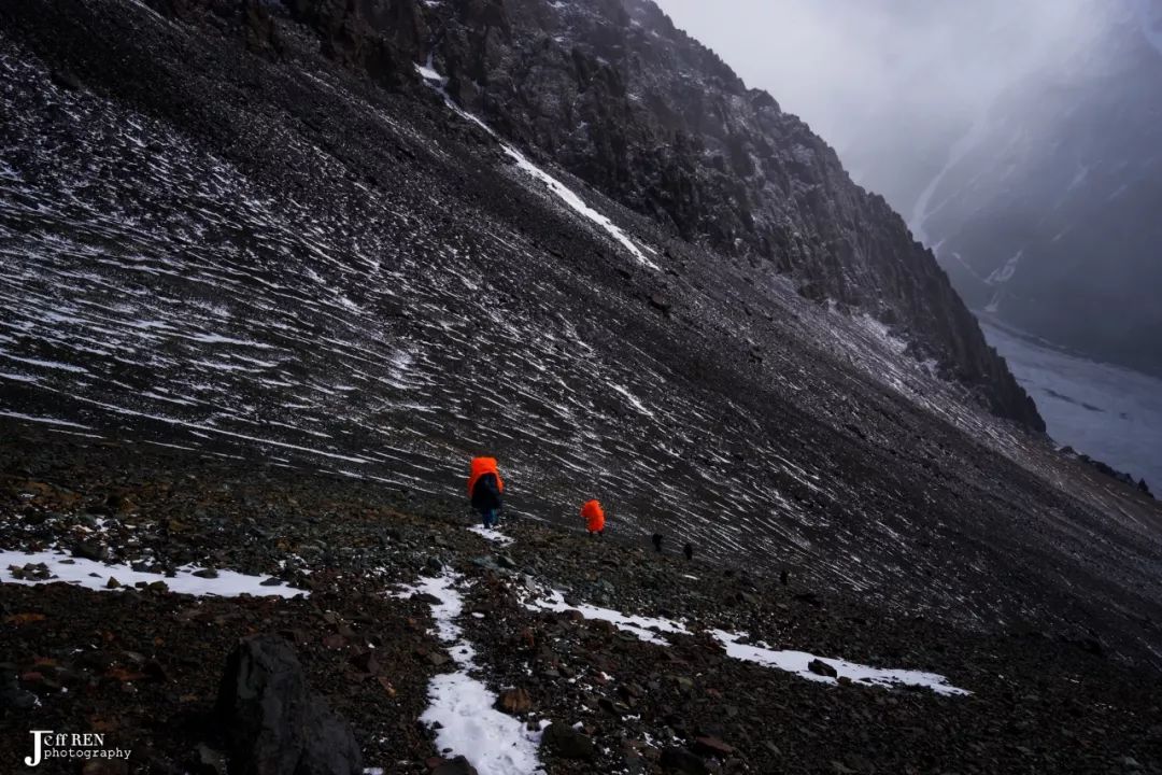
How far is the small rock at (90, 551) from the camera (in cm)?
740.6
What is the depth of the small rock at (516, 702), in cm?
650.0
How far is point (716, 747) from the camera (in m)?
6.717
